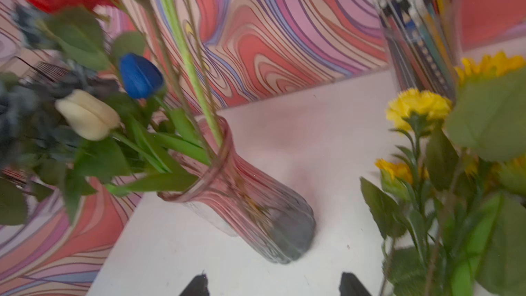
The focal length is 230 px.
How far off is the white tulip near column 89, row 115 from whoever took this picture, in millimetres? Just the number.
219
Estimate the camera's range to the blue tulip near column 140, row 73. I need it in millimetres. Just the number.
242
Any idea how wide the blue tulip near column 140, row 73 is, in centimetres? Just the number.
3.6
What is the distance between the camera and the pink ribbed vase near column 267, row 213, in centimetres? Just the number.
30.0
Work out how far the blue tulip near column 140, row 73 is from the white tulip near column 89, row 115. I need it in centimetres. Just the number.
6.0
